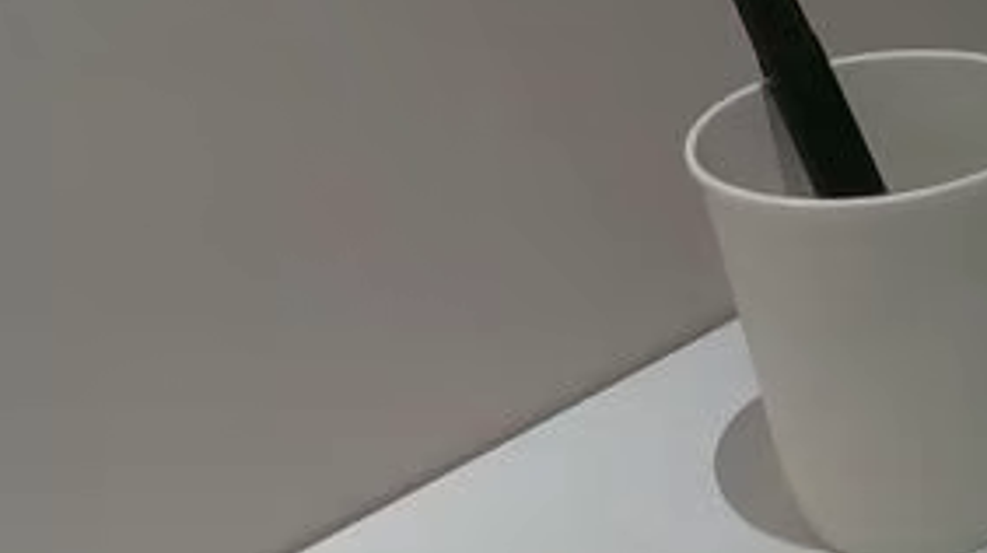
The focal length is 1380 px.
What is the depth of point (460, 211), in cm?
40.6
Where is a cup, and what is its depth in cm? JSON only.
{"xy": [887, 306], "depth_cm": 29.4}
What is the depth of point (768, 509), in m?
0.383
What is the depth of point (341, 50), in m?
0.372
